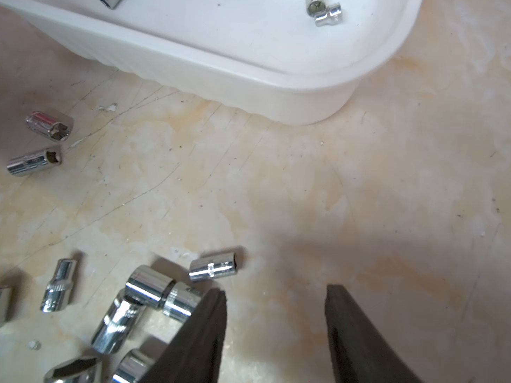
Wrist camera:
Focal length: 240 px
end effector tip to the short socket located at 183,299 distance ... 0.062 metres
